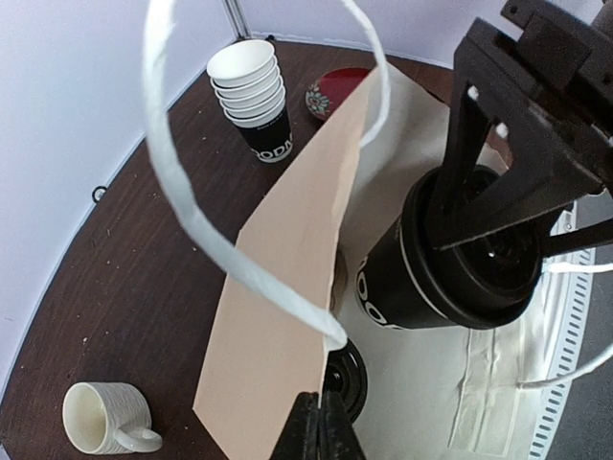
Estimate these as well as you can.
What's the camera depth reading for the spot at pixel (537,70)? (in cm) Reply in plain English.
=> The range from the camera to the spot at pixel (537,70) is 6.8 centimetres.
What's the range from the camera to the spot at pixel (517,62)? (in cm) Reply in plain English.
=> The spot at pixel (517,62) has a depth from the camera of 7.1 centimetres.
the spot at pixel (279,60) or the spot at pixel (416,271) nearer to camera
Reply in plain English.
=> The spot at pixel (279,60) and the spot at pixel (416,271) differ in depth, and the closer of them is the spot at pixel (416,271).
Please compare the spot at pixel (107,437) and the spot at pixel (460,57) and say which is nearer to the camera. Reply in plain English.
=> In this photo, of the spot at pixel (107,437) and the spot at pixel (460,57), the one closer to the camera is the spot at pixel (460,57).
